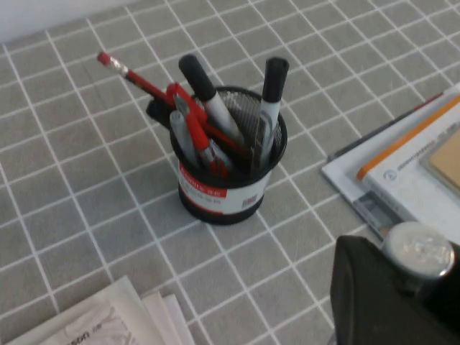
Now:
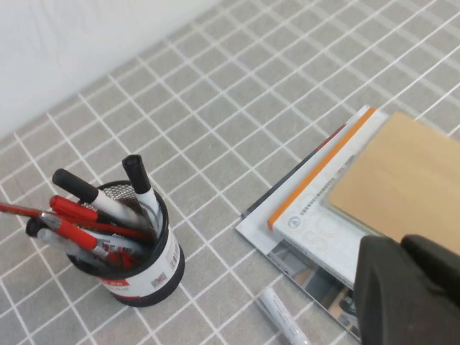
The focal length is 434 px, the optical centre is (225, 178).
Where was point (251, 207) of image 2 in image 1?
[338, 151]
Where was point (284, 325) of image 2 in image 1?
hidden
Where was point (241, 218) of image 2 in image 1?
[327, 160]
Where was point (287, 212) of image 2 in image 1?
[384, 166]
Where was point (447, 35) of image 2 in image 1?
out of view
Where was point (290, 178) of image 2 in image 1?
[385, 132]
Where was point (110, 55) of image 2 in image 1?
out of view
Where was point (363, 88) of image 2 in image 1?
out of view
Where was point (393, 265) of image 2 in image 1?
on the gripper
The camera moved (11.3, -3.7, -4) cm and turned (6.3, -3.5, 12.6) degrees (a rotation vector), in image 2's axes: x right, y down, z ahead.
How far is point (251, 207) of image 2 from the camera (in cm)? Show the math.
Same point in image 1: (338, 151)
Lens distortion: small
Without the rotation = (338, 151) rotated by (-6.3, 3.5, -12.6) degrees = (363, 171)
Parallax in x = 363 - 251 = 112 px
Pixels from centre = 363 - 225 = 138 px
Depth = (focal length × move right - pixels from centre × move ahead) / parallax = (434 × 11.3 - 138 × (-4)) / 112 = (4904.2 - (-552)) / 112 = 5456.2 / 112 = 48.7 cm
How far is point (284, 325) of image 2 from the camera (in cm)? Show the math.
Same point in image 1: hidden, so can't triangulate
Depth by eye ≈ 40.3 cm
